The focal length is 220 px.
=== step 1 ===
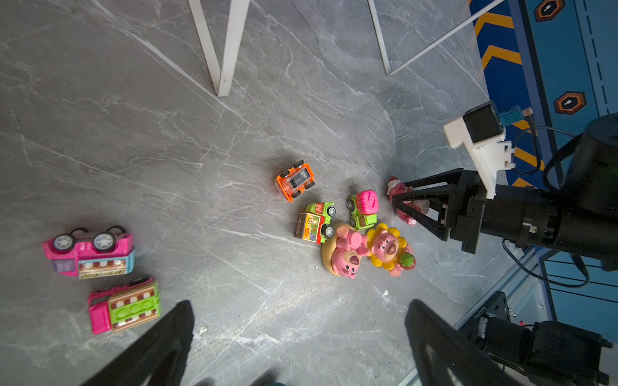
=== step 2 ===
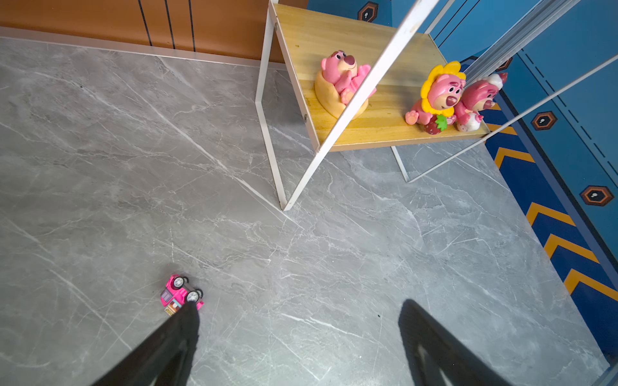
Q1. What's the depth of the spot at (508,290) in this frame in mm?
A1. 438 mm.

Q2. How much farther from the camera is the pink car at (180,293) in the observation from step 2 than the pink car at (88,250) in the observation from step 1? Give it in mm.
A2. 77 mm.

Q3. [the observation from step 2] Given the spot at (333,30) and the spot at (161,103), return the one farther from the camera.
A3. The spot at (161,103).

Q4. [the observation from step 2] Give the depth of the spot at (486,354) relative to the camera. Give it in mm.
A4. 366 mm.

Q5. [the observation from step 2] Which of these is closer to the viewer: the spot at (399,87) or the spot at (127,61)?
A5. The spot at (399,87).

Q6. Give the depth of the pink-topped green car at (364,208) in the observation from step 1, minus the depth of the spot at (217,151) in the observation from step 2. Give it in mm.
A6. -65 mm.

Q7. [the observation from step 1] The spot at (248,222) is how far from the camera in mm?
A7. 241 mm.

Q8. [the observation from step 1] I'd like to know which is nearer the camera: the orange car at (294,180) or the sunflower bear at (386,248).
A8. The orange car.

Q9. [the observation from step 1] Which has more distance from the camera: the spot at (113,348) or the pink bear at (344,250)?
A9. The pink bear at (344,250).

